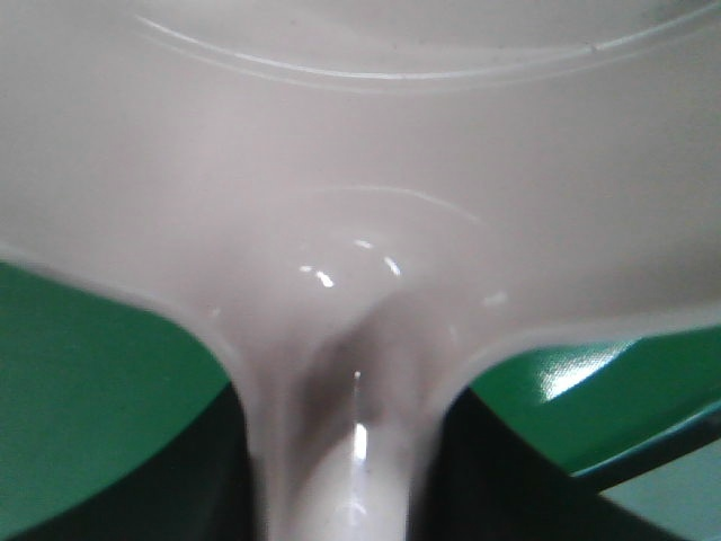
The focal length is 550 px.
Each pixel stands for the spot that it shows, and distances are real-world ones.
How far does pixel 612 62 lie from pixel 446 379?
0.229 feet

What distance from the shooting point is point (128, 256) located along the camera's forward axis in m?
0.13

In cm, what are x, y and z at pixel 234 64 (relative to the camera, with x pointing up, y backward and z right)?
(3.7, -11.6, -2.3)

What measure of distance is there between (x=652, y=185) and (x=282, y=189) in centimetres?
7.4

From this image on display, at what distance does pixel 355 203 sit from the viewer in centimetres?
11.8

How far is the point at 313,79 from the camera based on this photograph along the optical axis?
116mm

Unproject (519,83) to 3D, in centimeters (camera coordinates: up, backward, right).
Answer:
(3.2, -11.2, 3.5)

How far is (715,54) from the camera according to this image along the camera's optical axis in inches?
4.47

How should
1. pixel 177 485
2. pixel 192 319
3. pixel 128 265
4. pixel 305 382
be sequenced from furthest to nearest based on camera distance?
pixel 192 319, pixel 128 265, pixel 305 382, pixel 177 485

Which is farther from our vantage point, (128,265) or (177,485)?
(128,265)

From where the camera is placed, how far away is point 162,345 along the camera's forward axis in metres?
0.21

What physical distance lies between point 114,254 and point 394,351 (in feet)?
0.22

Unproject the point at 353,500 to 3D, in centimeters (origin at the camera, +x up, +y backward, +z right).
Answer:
(-4.1, -9.1, 0.1)

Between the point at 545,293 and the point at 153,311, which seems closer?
the point at 545,293

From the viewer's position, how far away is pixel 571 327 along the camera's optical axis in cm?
14.4

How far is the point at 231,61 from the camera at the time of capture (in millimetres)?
116

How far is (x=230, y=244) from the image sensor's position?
115 mm

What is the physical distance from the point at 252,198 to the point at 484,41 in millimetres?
56

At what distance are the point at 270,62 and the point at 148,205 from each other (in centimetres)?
3.9

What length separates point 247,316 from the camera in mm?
121

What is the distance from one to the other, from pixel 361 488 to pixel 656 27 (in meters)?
0.10

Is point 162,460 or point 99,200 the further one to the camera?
point 99,200

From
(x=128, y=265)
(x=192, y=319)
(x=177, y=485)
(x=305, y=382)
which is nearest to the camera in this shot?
(x=177, y=485)
